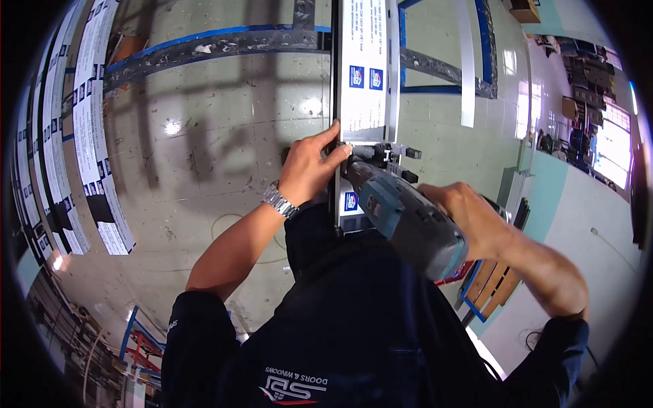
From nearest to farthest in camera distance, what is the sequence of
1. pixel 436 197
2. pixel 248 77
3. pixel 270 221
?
pixel 436 197
pixel 270 221
pixel 248 77

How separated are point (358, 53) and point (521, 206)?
7.926 feet

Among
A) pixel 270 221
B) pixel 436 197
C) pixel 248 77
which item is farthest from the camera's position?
pixel 248 77

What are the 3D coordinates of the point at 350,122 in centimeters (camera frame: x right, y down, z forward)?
(4.0, -13.7, 36.8)

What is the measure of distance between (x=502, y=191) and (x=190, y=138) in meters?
3.205

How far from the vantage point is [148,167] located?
3.077ft

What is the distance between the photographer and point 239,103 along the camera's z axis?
0.988m

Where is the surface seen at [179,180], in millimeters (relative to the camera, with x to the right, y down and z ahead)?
(-937, -103, 1060)

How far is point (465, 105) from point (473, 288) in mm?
2968

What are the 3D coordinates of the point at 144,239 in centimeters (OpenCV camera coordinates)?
(-133.6, 30.8, 103.5)

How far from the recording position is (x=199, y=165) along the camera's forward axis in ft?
3.485

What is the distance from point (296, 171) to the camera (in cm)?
28.5

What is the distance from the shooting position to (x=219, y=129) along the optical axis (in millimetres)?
1023

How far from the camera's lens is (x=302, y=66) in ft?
3.229

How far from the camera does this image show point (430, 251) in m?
0.137

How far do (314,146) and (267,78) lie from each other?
94.5 centimetres

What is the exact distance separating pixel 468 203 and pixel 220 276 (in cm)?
33.6

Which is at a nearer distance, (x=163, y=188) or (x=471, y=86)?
(x=471, y=86)

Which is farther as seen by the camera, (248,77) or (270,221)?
(248,77)

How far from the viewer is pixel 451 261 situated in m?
0.137

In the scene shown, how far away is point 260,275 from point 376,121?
5.003ft

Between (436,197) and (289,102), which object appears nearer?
(436,197)

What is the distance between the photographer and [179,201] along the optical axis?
111.1 centimetres
